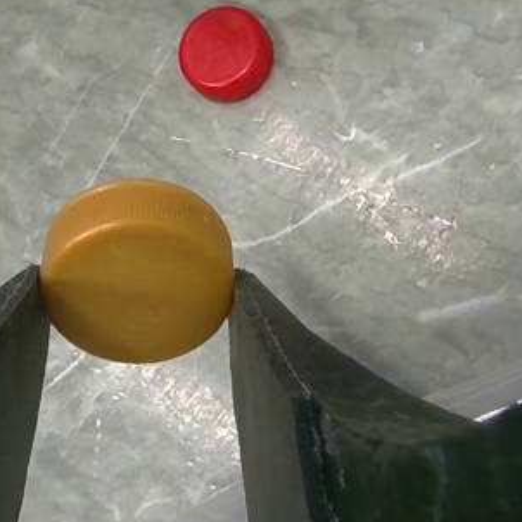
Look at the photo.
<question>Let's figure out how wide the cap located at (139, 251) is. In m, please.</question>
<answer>0.039</answer>
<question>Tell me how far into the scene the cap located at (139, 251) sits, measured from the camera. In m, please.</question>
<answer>0.134</answer>
